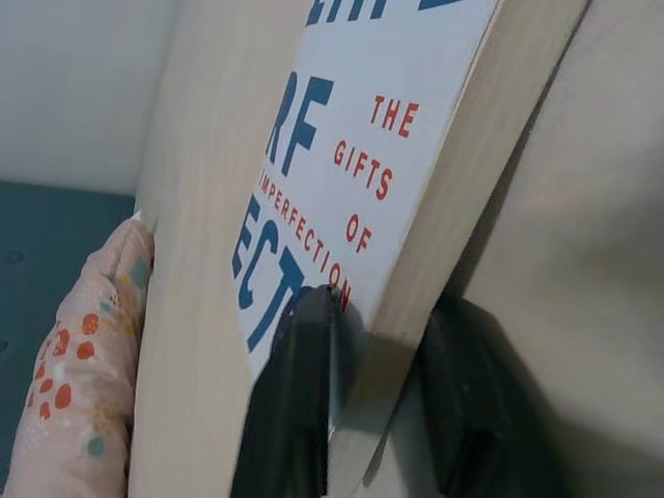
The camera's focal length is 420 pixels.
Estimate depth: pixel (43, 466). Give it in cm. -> 53.9
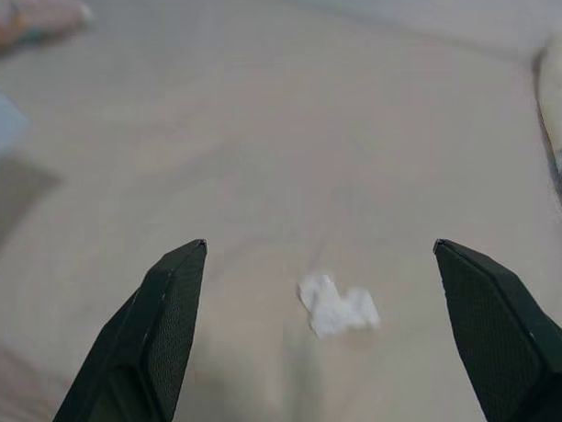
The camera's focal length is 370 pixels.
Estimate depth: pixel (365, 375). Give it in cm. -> 28.5
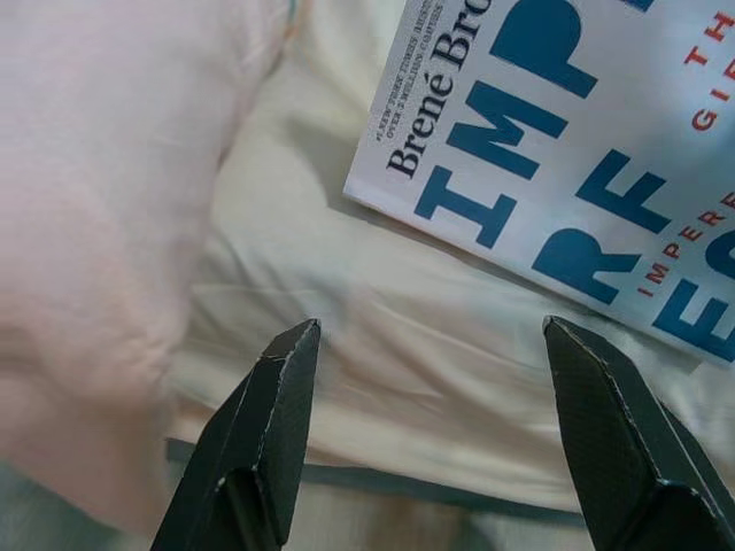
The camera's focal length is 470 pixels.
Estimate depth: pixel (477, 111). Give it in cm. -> 17.4
